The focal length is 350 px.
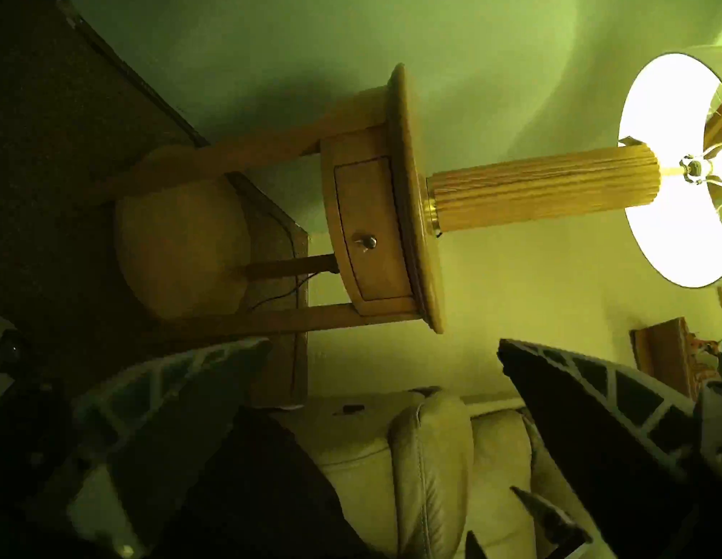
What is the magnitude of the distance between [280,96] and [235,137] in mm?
224

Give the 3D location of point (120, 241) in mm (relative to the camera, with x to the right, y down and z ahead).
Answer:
(-419, -62, 583)

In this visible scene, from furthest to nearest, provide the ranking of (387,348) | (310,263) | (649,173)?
(387,348), (310,263), (649,173)

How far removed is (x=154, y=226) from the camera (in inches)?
25.68

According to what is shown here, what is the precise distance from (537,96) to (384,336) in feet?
3.378

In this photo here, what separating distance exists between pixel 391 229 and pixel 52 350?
1.964 feet

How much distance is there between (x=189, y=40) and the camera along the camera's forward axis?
658 millimetres

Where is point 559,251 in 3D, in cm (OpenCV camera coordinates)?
(81.4, -10.8, 135.1)

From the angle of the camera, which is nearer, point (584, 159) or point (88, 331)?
point (584, 159)

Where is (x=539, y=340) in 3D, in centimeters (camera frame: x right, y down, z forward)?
(68.7, 24.2, 129.6)

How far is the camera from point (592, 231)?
4.378 ft

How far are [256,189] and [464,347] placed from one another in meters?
1.003

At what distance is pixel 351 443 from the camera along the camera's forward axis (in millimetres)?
346

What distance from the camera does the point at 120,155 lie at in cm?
71.0

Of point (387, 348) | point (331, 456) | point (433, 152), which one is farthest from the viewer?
point (387, 348)

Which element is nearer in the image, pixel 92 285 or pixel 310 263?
pixel 92 285

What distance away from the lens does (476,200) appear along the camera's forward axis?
2.002ft

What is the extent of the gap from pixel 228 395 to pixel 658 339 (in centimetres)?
149.0

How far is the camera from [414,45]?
693 millimetres

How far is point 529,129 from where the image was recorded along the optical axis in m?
0.964

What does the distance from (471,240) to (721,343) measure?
1012mm

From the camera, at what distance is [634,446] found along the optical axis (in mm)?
54
